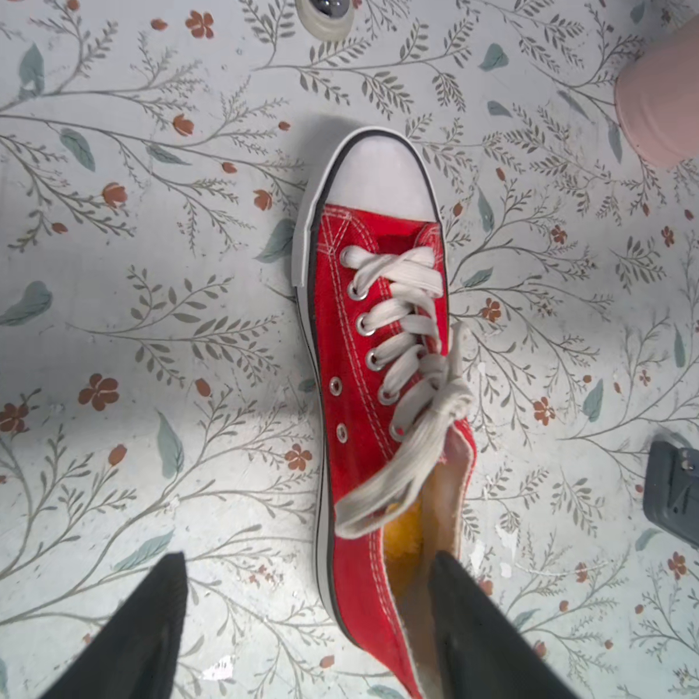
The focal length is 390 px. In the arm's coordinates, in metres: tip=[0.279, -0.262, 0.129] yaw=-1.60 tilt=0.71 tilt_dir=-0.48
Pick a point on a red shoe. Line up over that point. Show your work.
Red shoe: pixel (369, 246)
Where the gripper would land: (225, 490)
Gap right in the image ≈ 0.056 m
Gap up in the image ≈ 0.110 m
Image right, in the arm's axes = (cos(yaw), sin(yaw)) = (cos(-1.60), sin(-1.60)) = (-0.029, -1.000)
Image up, in the arm's axes = (-sin(yaw), cos(yaw)) = (1.000, -0.029)
Move = gap right × image right + gap up × image up = 0.056 × (-0.029, -1.000) + 0.110 × (1.000, -0.029) = (0.108, -0.059) m
New position = tip + move = (0.279, -0.262) + (0.108, -0.059) = (0.387, -0.321) m
Distance to move = √(0.108² + (-0.059)²) = 0.123 m
Already lined up (within 0.02 m)? 0.123 ≥ 0.02, so no
